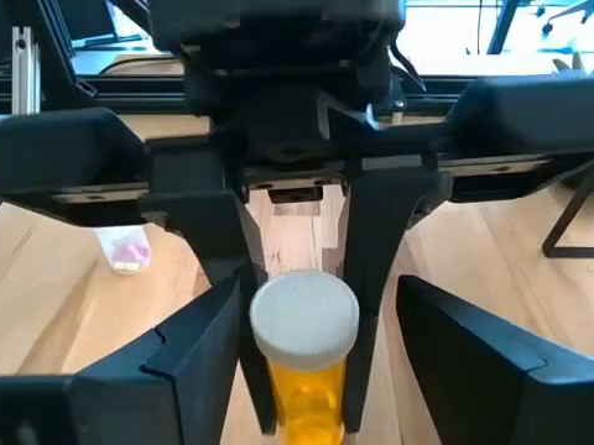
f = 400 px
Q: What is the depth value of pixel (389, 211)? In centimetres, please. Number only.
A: 11.4
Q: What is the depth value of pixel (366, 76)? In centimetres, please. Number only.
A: 11.1
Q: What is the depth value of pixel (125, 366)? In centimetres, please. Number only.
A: 5.9
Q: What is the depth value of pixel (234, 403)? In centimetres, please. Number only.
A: 25.4
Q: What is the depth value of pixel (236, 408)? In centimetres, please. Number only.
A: 25.1
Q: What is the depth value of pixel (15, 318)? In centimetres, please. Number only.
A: 29.4
